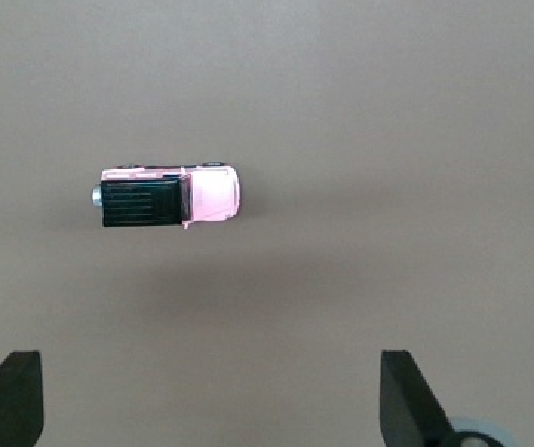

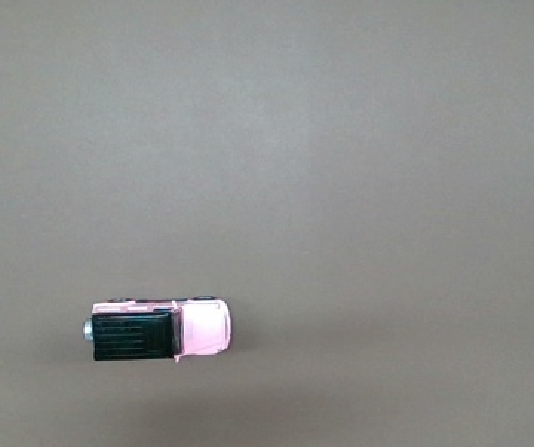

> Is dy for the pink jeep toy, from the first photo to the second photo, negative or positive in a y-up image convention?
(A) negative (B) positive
(A)
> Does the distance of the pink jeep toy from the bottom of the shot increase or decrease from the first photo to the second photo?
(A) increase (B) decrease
(B)
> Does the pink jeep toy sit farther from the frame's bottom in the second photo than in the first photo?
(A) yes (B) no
(B)
